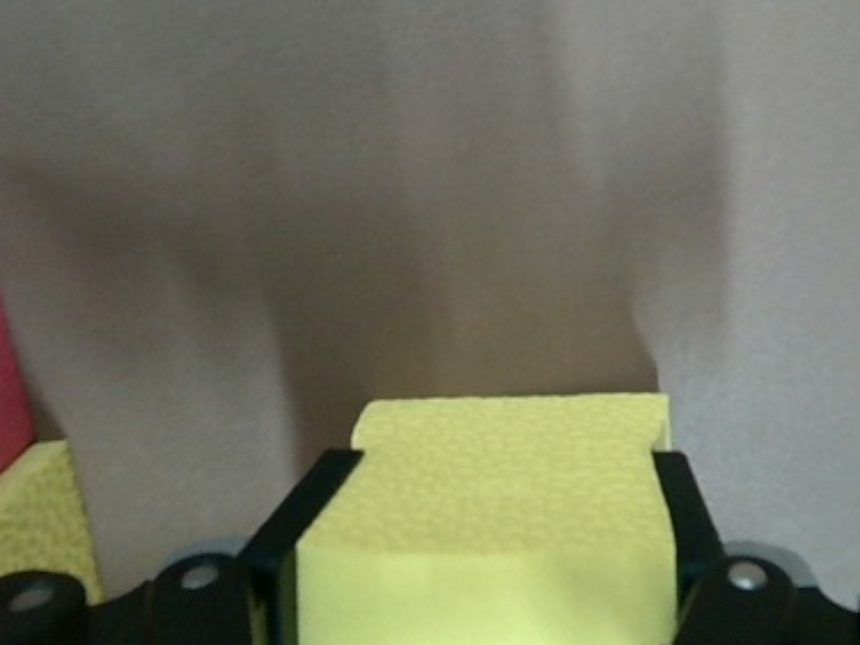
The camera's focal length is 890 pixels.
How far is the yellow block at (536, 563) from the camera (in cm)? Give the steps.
True size ≈ 5.1 cm
Edges: (299, 563), (673, 563)
Apparent size = 673 - 299 = 374 px
Distance from the camera = focal length · true size / apparent size = 890 · 5.1 / 374 = 12.1 cm
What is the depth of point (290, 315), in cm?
17.0
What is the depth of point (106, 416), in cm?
17.2
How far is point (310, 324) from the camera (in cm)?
17.0
